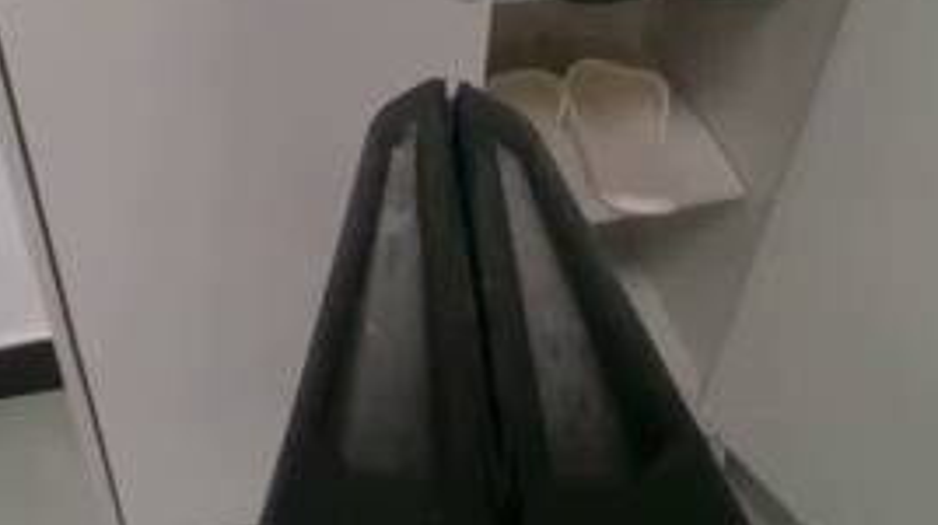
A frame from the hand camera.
**Question:** Is the white slipper closer to the right or left edge of the photo?
**Answer:** right

**Question:** Which vertical edge of the picture, left or right, is furthest from the white slipper?
**Answer:** left

